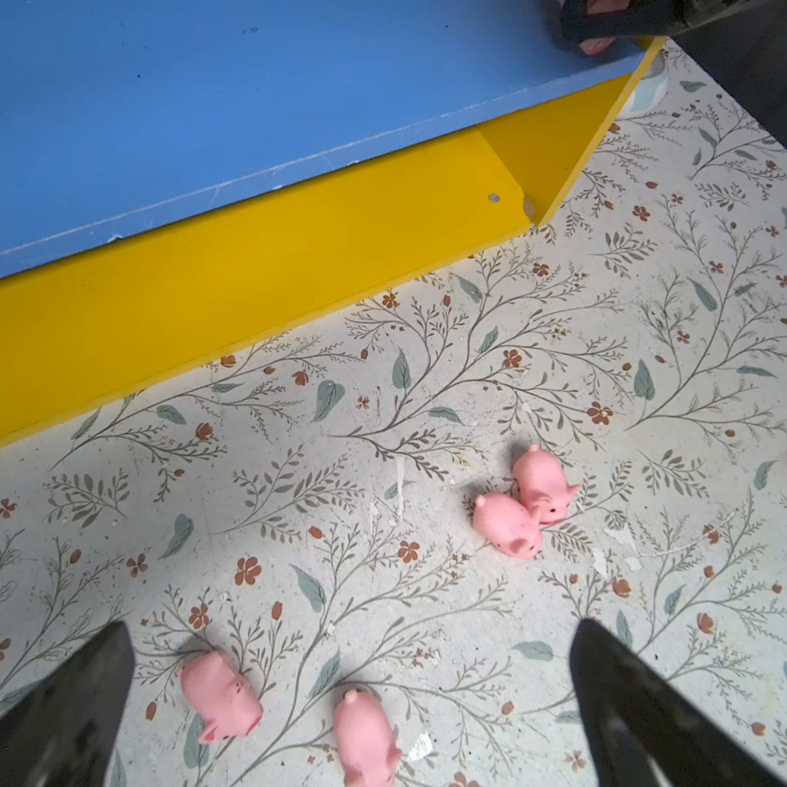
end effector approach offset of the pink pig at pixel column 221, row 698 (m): 0.079
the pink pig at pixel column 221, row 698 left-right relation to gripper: left
